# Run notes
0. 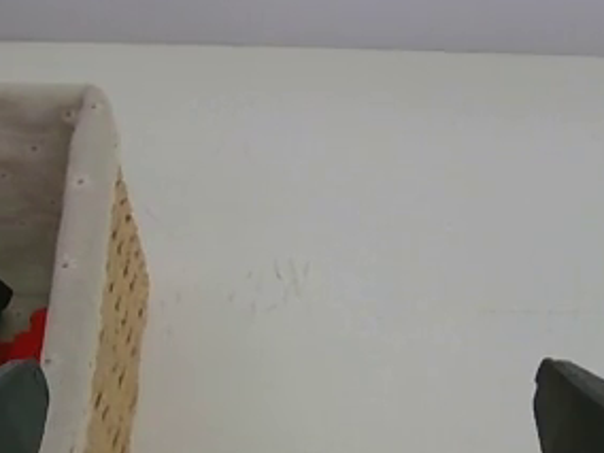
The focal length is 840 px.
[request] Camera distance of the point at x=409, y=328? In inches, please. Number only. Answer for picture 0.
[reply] 22.2
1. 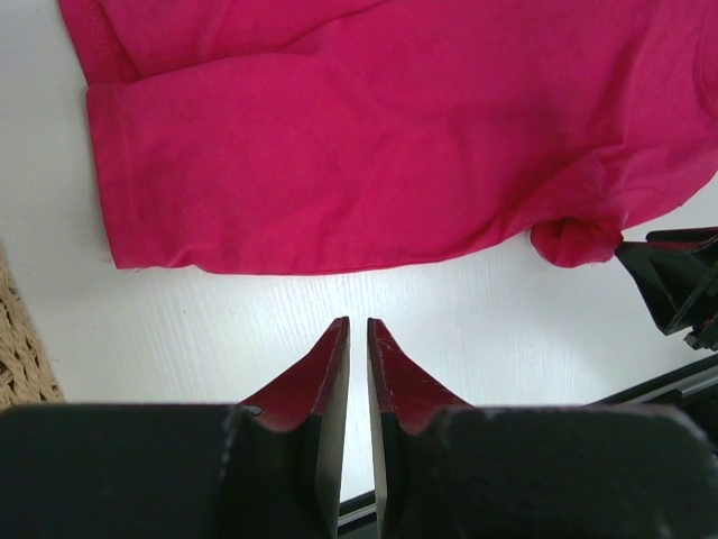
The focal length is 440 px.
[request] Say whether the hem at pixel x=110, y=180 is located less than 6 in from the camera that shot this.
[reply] Nope.
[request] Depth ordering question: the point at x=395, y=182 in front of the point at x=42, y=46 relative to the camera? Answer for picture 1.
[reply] Nope.
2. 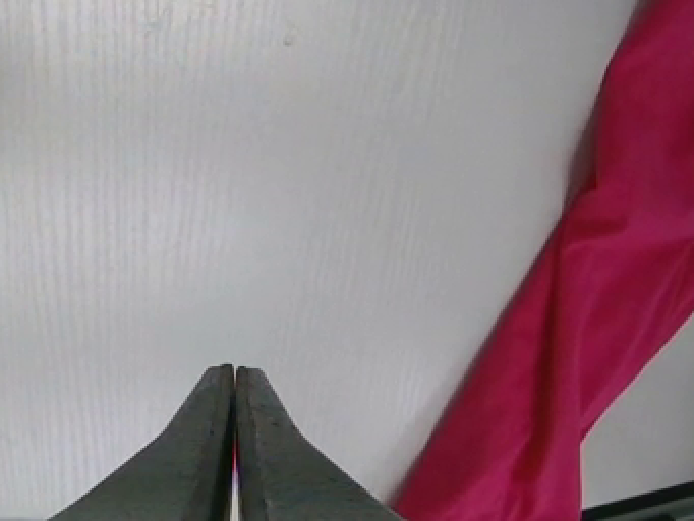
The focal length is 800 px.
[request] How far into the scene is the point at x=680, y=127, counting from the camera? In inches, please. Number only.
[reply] 15.9
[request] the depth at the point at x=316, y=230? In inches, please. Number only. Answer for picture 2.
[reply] 13.8
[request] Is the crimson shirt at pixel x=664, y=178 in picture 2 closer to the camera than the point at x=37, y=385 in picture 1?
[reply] Nope.
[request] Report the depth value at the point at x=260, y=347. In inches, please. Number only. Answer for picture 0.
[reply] 21.6
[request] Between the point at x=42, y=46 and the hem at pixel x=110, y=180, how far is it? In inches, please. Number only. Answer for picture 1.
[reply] 3.1
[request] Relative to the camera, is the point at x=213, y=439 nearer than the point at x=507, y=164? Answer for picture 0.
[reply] Yep.
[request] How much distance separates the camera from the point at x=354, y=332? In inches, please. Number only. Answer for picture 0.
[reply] 22.0
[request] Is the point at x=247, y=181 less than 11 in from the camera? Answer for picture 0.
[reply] Nope.
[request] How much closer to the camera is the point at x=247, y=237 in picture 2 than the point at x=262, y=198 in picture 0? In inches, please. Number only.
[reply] 11.3
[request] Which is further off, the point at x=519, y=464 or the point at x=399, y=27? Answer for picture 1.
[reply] point at x=399, y=27
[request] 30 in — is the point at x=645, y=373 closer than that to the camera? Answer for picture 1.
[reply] Yep.
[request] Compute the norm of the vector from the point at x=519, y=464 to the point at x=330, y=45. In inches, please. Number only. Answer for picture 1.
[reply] 12.0
